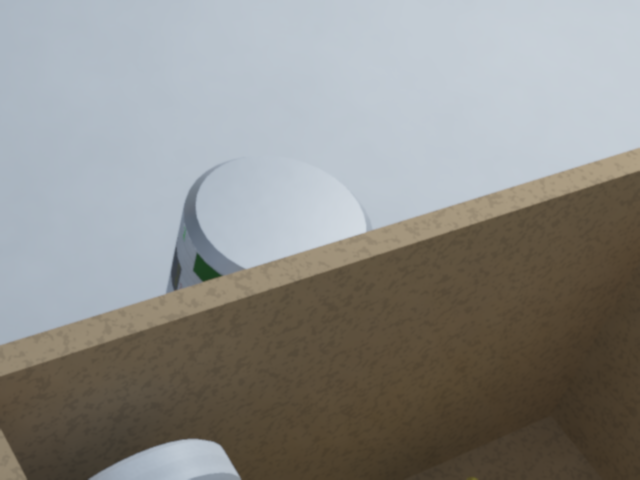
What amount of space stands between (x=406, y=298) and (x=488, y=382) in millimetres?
107

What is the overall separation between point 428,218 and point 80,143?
0.286m

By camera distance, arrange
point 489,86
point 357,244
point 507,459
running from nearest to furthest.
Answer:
point 357,244 → point 507,459 → point 489,86

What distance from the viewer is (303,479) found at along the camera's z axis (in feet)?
1.633

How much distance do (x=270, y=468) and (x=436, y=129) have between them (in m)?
0.305

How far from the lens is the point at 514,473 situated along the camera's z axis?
570 mm

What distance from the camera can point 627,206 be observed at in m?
0.480

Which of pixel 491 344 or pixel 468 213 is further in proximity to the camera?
pixel 491 344

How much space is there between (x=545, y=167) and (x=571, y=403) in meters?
0.184

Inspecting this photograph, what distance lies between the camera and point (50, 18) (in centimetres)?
72.2

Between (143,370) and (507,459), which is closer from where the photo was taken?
(143,370)

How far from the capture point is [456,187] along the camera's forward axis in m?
0.699

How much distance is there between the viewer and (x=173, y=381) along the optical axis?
393 millimetres

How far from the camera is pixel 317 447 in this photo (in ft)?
1.587

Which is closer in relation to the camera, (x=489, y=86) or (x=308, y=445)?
(x=308, y=445)

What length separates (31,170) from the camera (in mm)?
638

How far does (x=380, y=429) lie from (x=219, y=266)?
0.092 metres

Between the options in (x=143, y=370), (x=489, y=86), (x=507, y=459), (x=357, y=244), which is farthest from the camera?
(x=489, y=86)

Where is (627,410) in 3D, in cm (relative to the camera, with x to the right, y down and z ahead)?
(13.1, 7.2, 55.3)

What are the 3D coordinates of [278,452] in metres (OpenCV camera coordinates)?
(-0.015, 0.076, 0.469)

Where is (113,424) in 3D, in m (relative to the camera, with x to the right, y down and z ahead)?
(-0.062, 0.056, 0.392)

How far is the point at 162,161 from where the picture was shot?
0.662m
